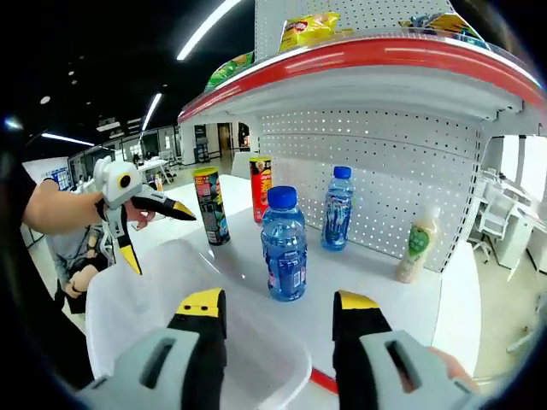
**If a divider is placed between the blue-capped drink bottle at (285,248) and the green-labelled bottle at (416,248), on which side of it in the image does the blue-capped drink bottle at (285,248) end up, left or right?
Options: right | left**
left

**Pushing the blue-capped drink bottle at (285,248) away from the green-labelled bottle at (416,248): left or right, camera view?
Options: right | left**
left

